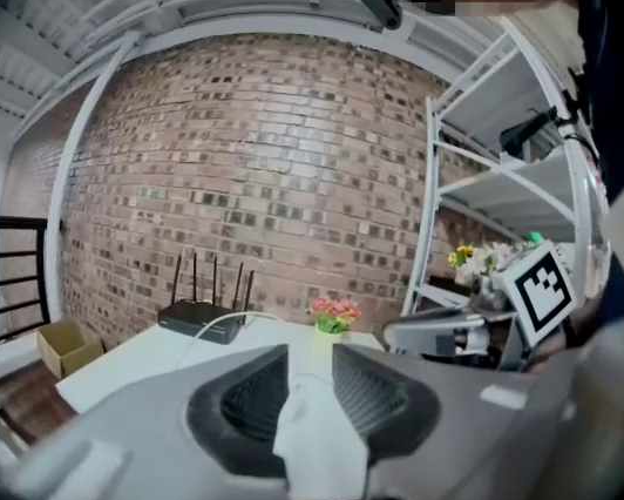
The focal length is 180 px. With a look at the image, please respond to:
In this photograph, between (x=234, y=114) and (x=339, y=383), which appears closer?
(x=339, y=383)

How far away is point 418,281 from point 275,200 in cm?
66.7

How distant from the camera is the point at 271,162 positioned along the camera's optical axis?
0.68 meters

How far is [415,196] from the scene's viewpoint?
0.73m

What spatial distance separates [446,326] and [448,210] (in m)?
0.86

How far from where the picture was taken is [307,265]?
0.70 metres

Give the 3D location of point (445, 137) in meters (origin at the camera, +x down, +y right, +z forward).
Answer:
(-0.599, 0.710, 0.738)

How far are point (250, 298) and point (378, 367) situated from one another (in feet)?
2.25

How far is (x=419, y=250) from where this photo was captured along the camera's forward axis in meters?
0.68

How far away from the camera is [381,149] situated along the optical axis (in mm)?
711

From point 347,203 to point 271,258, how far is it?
1.241 ft

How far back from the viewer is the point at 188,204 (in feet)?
2.13

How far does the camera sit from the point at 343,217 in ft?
2.31

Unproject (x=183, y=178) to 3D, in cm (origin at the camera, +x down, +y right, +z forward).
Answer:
(-32.3, -56.1, 64.5)

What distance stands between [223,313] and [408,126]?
114.8 cm

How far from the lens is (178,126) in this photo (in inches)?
24.88

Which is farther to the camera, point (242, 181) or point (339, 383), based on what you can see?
point (242, 181)

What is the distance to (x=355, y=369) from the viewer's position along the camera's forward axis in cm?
8.5

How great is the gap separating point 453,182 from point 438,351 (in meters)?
0.97

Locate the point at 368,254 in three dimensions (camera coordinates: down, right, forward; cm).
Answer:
(1.6, 23.5, 71.4)
